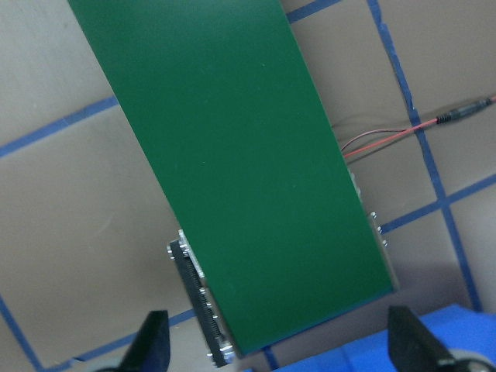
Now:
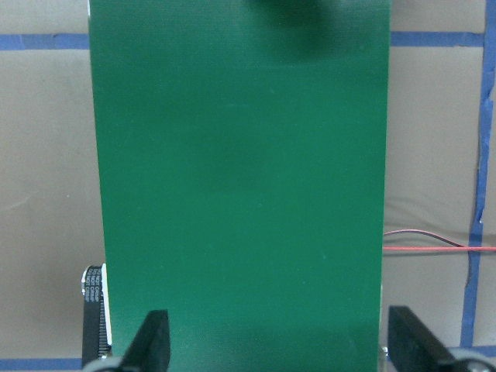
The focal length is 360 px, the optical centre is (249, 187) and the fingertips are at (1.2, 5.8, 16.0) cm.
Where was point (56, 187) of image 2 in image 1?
[124, 205]
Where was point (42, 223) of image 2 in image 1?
[125, 232]
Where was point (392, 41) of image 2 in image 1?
[299, 15]
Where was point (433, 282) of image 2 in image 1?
[400, 162]
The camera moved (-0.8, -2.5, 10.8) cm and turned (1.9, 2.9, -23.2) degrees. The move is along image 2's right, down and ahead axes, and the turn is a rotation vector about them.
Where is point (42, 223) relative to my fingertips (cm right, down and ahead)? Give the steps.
In image 1: (125, 232)
Lens distortion: small
Without the rotation = (125, 232) rotated by (-1.9, -2.9, 23.2) degrees = (94, 187)
Disparity in x = 94 - 42 = 52 px
Pixels from centre = 94 - 249 = -155 px
Depth = (focal length * move right - pixels from centre * move ahead) / disparity = (360 * (-0.8) - (-155) * 10.8) / 52 = (-288 - (-1674)) / 52 = 1386 / 52 = 26.7 cm
Right of the camera = (x - centre x) * depth / focal length = (42 - 249) * 26.7 / 360 = -15.4 cm
Down from the camera = (y - centre y) * depth / focal length = (223 - 187) * 26.7 / 360 = 2.7 cm
Offset = (right, down, depth) - fingertips = (-15.4, 2.7, 26.7) - (1.2, 5.8, 16.0) = (-16.6, -3.1, 10.7) cm
Between the fingers? no
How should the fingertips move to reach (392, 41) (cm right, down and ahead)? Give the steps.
In image 1: (299, 15)
Lens distortion: small
Without the rotation = (299, 15) rotated by (-1.9, -2.9, 23.2) degrees = (340, 60)
Disparity in x = 340 - 392 = -52 px
Pixels from centre = 340 - 249 = 91 px
Depth = (focal length * move right - pixels from centre * move ahead) / disparity = (360 * (-0.8) - 91 * 10.8) / (-52) = (-288 - 982.8) / (-52) = -1270.8 / (-52) = 24.4 cm
Right of the camera = (x - centre x) * depth / focal length = (392 - 249) * 24.4 / 360 = 9.7 cm
Down from the camera = (y - centre y) * depth / focal length = (41 - 187) * 24.4 / 360 = -9.9 cm
Offset = (right, down, depth) - fingertips = (9.7, -9.9, 24.4) - (1.2, 5.8, 16.0) = (8.5, -15.7, 8.4) cm
Between the fingers? no
